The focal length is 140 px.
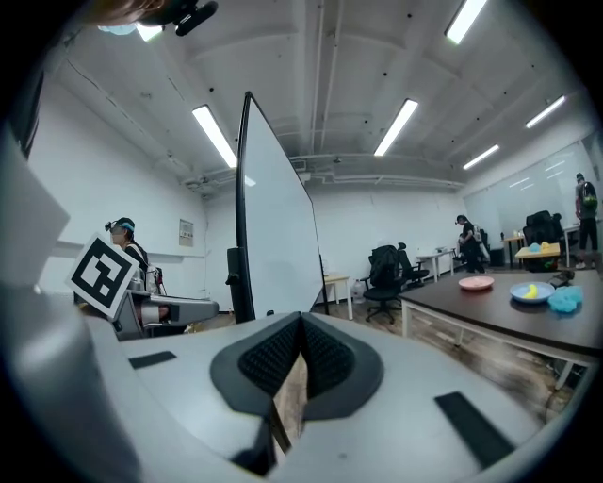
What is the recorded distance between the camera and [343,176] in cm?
288.3

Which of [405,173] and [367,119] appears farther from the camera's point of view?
[405,173]

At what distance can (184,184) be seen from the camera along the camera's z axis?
7.898ft

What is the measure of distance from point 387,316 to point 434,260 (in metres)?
2.211

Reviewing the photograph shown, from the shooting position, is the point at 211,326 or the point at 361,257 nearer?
the point at 211,326

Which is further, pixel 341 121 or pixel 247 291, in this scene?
pixel 341 121

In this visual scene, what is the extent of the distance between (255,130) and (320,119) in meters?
2.559

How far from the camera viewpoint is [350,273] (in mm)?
3143

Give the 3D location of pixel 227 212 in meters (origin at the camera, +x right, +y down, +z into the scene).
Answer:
(-1.881, -0.728, 3.215)

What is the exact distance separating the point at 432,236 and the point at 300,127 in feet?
14.632

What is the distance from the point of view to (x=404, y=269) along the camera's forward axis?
9.400ft

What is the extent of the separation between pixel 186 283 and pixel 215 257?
92.3 centimetres

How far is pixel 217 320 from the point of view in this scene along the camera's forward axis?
2.497m

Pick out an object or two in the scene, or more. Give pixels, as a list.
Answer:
- whiteboard [278, 236]

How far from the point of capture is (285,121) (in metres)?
2.016

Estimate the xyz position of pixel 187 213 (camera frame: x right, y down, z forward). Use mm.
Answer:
(-2496, -616, 2533)

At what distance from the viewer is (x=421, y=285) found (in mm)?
2828

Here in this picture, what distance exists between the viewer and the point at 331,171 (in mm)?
2889
